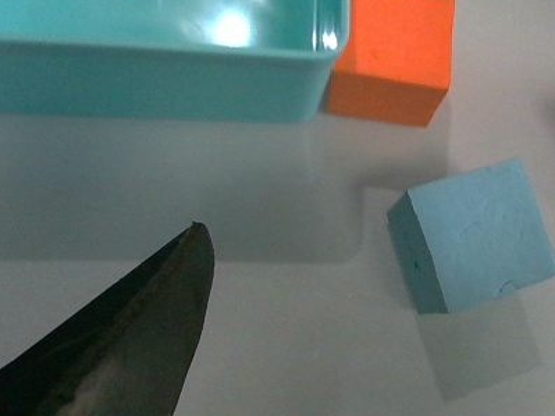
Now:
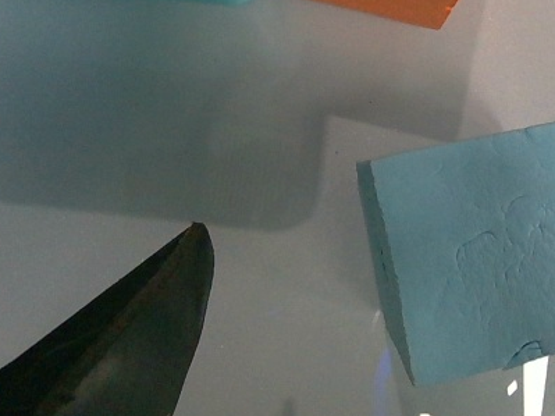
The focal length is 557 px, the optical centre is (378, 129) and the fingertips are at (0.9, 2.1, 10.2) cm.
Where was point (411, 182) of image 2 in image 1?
[430, 199]
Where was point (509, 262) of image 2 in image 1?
[489, 238]
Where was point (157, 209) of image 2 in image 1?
[258, 256]
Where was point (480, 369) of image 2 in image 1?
[482, 299]
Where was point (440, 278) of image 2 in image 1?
[454, 250]
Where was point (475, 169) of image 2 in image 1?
[463, 189]
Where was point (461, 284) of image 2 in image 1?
[465, 252]
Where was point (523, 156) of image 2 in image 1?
[487, 181]
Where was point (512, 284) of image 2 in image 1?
[492, 250]
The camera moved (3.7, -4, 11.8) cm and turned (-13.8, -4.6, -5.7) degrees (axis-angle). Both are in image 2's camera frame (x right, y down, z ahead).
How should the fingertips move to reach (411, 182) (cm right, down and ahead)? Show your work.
Same point in image 1: (430, 199)
Lens distortion: small
Corrected for the turn = (430, 199) rotated by (13.8, 4.6, 5.7) degrees = (475, 72)
Shift in y = 72 - 182 = -110 px
Pixels from centre = 72 - 129 = -57 px
Depth = (focal length * move down - pixels from centre * move ahead) / shift = (557 * (-4) - (-57) * 11.8) / (-110) = (-2228 - (-672.6)) / (-110) = -1555.4 / (-110) = 14.1 cm
Right of the camera = (x - centre x) * depth / focal length = (411 - 378) * 14.1 / 557 = 0.8 cm
Down from the camera = (y - centre y) * depth / focal length = (182 - 129) * 14.1 / 557 = 1.3 cm
From the fingertips = (right, down, depth) - fingertips = (0.8, 1.3, 14.1) - (0.9, 2.1, 10.2) = (-0.1, -0.8, 3.9) cm
Would closing now pinch that exact spot? no
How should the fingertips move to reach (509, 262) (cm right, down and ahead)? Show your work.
Same point in image 1: (489, 238)
Lens distortion: small
Corrected for the turn = (489, 238) rotated by (13.8, 4.6, 5.7) degrees = (529, 116)
Shift in y = 116 - 262 = -146 px
Pixels from centre = 116 - 129 = -13 px
Depth = (focal length * move down - pixels from centre * move ahead) / shift = (557 * (-4) - (-13) * 11.8) / (-146) = (-2228 - (-153.4)) / (-146) = -2074.6 / (-146) = 14.2 cm
Right of the camera = (x - centre x) * depth / focal length = (509 - 378) * 14.2 / 557 = 3.3 cm
Down from the camera = (y - centre y) * depth / focal length = (262 - 129) * 14.2 / 557 = 3.4 cm
From the fingertips = (right, down, depth) - fingertips = (3.3, 3.4, 14.2) - (0.9, 2.1, 10.2) = (2.4, 1.3, 4.0) cm
Would closing now pinch that exact spot? no
